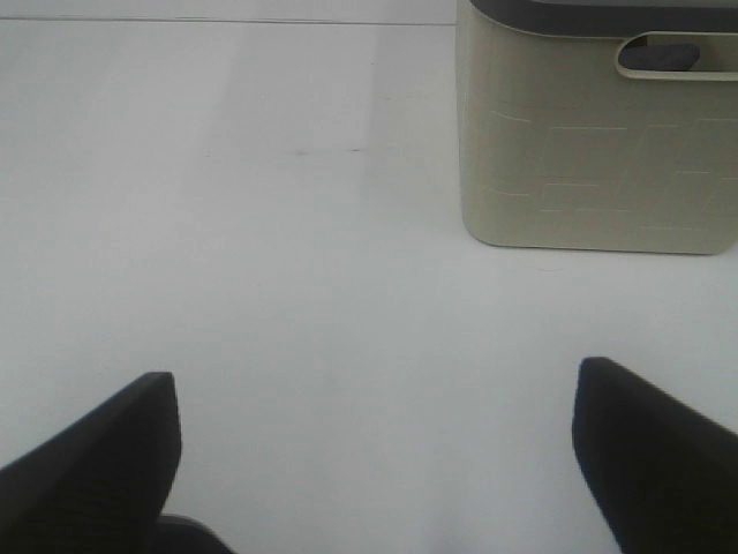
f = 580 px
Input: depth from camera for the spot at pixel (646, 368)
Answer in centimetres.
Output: Estimated at 39.0 centimetres.
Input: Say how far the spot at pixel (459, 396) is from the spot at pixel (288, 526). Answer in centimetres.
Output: Around 13.2 centimetres.
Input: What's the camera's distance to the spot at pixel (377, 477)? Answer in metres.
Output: I'd say 0.350 metres.
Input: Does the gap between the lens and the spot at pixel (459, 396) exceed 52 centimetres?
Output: no
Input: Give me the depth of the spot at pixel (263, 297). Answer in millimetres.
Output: About 439 millimetres.
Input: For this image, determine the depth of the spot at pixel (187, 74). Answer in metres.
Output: Roughly 0.632 metres.
